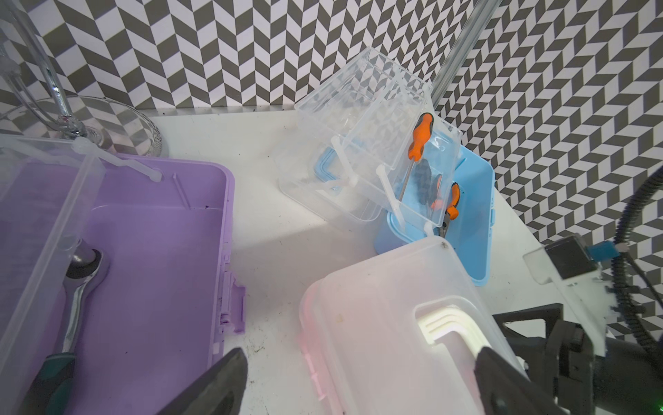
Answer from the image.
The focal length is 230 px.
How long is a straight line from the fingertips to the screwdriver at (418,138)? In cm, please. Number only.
33.3

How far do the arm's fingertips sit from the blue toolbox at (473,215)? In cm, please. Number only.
40.7

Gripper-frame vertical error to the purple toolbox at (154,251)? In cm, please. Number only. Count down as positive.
6.1

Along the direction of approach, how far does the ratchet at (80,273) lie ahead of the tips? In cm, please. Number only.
11.0

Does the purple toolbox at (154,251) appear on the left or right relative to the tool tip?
left

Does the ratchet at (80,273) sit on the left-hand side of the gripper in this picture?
yes

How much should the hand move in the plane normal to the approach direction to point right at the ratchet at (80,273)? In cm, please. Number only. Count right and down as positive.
(-25.0, 5.5)

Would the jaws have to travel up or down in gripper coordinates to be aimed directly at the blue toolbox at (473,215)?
down

